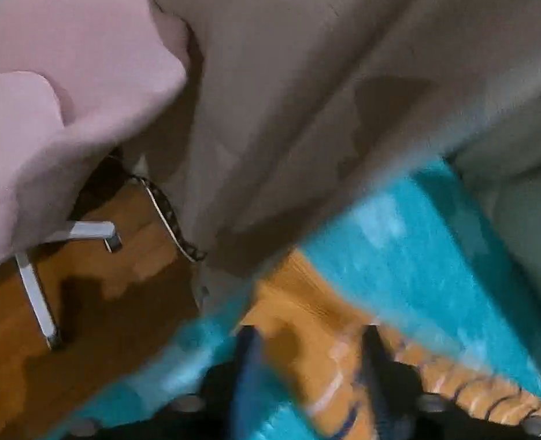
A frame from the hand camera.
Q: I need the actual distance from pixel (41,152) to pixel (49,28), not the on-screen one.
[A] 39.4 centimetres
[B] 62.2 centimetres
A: A
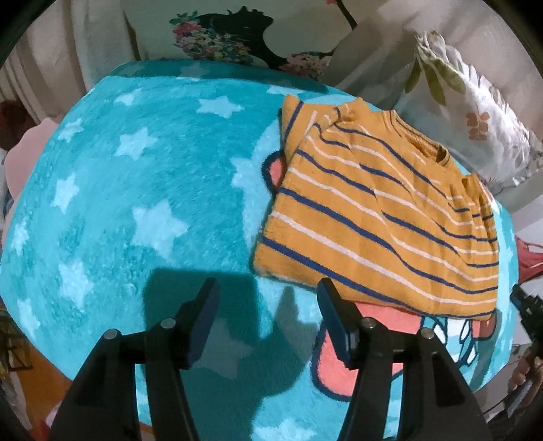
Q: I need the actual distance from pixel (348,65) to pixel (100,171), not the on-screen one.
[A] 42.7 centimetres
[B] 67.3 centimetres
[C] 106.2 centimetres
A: A
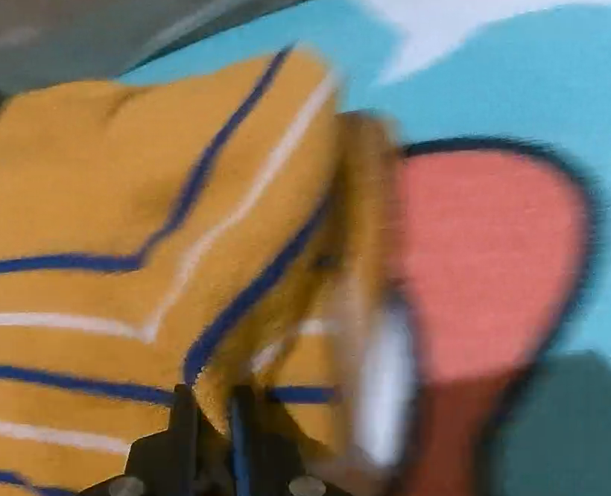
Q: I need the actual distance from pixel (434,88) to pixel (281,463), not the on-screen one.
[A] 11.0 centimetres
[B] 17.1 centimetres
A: B
